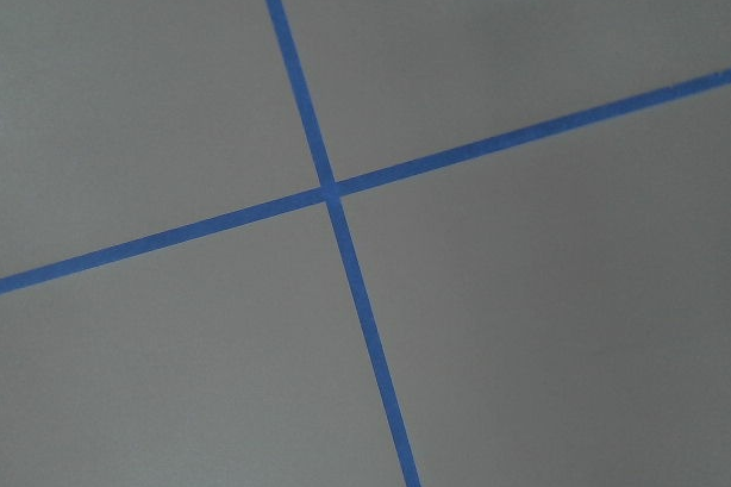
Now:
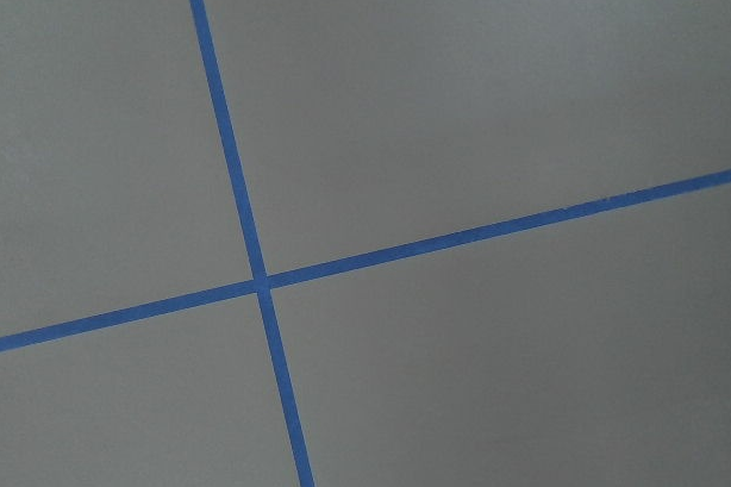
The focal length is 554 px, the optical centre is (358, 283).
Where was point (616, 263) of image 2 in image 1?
out of view
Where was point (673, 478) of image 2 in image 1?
out of view
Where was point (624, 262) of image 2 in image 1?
out of view
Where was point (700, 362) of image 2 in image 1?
out of view
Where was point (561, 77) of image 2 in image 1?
out of view
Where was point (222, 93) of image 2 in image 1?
out of view
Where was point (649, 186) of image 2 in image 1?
out of view
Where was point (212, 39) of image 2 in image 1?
out of view
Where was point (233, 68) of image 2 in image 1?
out of view
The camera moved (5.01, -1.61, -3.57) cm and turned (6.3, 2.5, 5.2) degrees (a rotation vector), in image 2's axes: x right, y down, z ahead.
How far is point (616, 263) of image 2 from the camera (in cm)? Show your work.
Same point in image 1: out of view, so can't triangulate
Depth by eye: about 41.8 cm
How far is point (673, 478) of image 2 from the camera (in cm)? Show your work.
Same point in image 1: out of view, so can't triangulate
Depth by eye: about 41.6 cm
